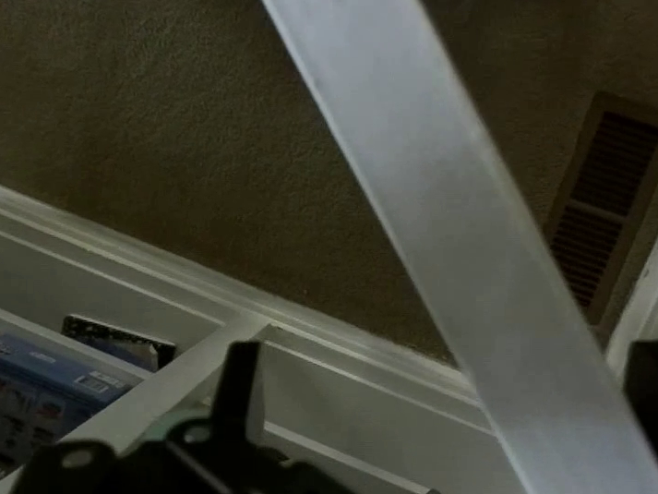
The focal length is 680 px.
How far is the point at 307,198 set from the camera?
1.135m

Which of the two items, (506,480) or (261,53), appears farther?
(261,53)

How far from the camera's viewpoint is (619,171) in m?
1.079

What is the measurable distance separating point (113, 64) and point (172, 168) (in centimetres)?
19.9

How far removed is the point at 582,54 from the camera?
106.7cm

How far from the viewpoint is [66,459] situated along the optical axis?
10.3 centimetres

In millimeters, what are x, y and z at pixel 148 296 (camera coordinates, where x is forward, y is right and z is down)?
(1084, -291, 81)

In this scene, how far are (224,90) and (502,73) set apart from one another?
1.474 ft

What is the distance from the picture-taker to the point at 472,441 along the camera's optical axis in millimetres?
1031

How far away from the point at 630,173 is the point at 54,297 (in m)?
0.946

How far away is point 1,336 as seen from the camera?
0.757 m

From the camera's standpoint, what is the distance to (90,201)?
1190 mm

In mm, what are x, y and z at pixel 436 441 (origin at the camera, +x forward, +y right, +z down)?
(1039, 167, 302)

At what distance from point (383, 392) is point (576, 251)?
38.7 centimetres

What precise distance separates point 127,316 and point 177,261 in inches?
5.08

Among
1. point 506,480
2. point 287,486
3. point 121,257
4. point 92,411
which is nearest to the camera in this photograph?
point 287,486

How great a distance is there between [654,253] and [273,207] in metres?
0.604

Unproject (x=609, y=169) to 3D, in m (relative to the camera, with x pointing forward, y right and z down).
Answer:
(1.080, 0.441, -0.121)

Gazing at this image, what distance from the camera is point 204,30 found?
44.48 inches

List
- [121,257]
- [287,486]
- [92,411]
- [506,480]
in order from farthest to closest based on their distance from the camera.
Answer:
[121,257] → [506,480] → [92,411] → [287,486]

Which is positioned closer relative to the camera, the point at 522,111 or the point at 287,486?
the point at 287,486

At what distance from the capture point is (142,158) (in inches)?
45.98

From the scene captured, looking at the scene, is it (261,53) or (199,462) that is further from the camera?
(261,53)
